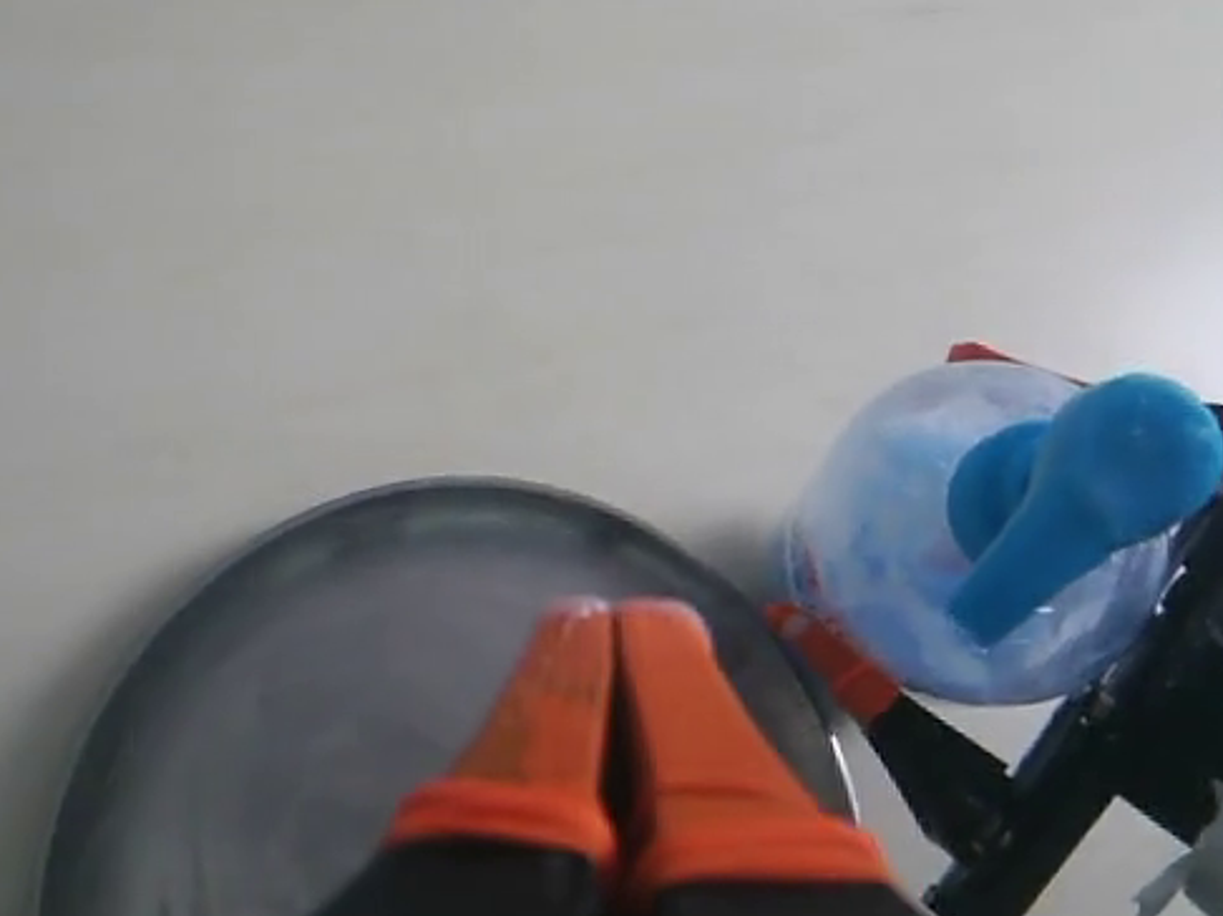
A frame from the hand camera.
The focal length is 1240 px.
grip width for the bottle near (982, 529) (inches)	3.3
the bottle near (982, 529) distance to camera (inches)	10.6
